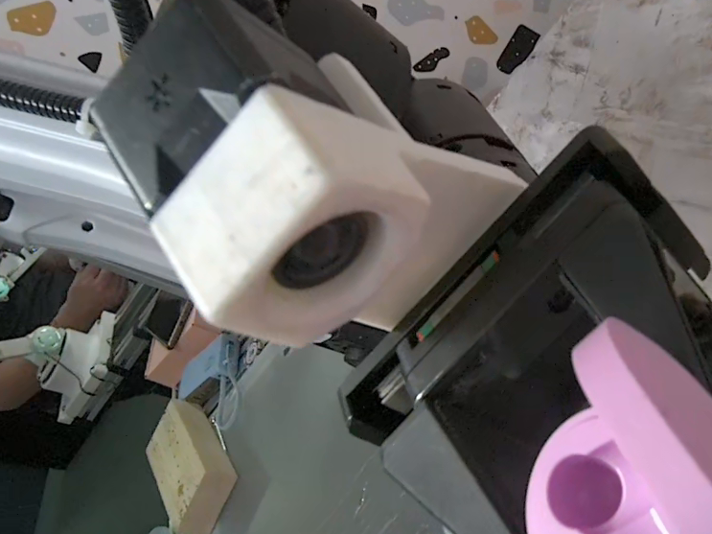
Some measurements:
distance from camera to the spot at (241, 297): 10.6 centimeters
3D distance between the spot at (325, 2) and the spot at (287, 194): 12.5 centimeters
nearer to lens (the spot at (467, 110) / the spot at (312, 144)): The spot at (312, 144)
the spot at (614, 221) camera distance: 13.5 centimeters
